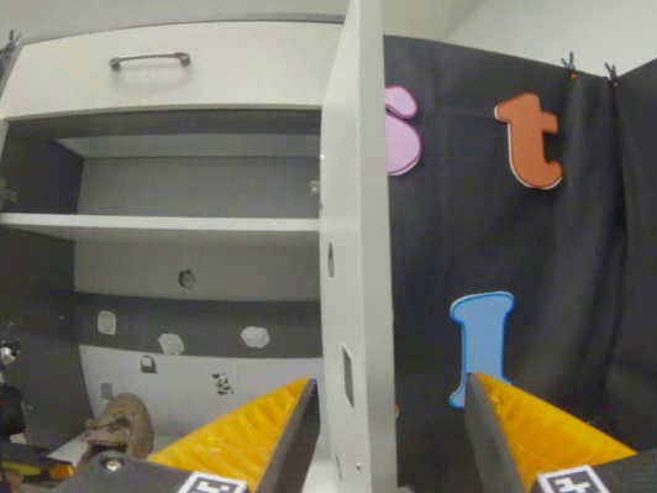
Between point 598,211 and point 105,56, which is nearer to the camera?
point 105,56

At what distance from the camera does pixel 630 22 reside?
3.397 ft

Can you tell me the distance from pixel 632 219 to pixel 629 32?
1.040 meters

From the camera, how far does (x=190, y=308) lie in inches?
28.59

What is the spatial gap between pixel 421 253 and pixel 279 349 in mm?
367

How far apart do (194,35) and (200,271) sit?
0.468m

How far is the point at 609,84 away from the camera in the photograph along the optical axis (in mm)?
899

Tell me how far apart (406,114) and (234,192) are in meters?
0.454

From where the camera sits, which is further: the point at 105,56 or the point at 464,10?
the point at 464,10

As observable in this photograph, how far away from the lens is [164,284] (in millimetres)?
728

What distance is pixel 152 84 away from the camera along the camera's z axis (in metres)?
0.458

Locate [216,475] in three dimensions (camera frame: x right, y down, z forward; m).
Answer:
(-0.031, 0.067, 0.086)

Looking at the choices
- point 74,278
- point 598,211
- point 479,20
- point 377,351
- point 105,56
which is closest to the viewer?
point 377,351

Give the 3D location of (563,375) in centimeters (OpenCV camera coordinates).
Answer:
(54.1, 36.2, 79.0)

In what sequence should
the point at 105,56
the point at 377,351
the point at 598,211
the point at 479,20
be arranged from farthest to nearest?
the point at 479,20, the point at 598,211, the point at 105,56, the point at 377,351

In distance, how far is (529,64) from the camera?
37.93 inches

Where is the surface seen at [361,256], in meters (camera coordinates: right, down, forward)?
(0.016, 0.006, 0.201)

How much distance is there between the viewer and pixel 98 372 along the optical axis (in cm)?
68.9

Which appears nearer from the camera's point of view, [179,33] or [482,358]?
[179,33]

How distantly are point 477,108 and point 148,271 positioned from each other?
86.5cm

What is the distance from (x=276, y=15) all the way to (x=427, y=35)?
2.918 m

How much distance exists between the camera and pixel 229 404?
0.709 metres

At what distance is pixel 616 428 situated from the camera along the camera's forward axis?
73.3 centimetres
